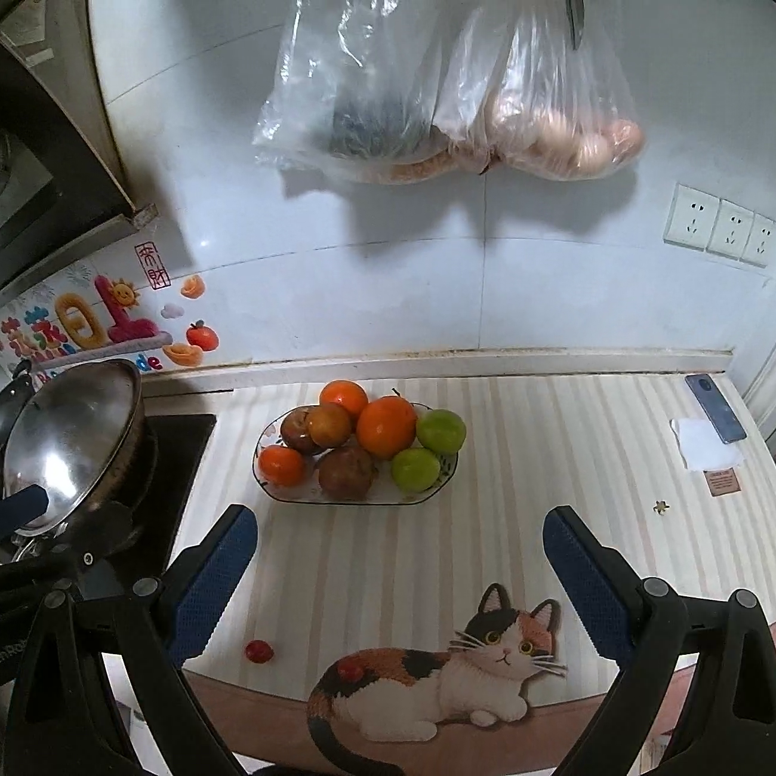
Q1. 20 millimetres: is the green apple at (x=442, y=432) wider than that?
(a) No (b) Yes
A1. b

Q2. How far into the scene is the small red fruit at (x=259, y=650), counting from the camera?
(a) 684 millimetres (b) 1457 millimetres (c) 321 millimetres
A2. c

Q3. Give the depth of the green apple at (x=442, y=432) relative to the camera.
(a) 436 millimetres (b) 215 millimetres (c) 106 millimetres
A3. a

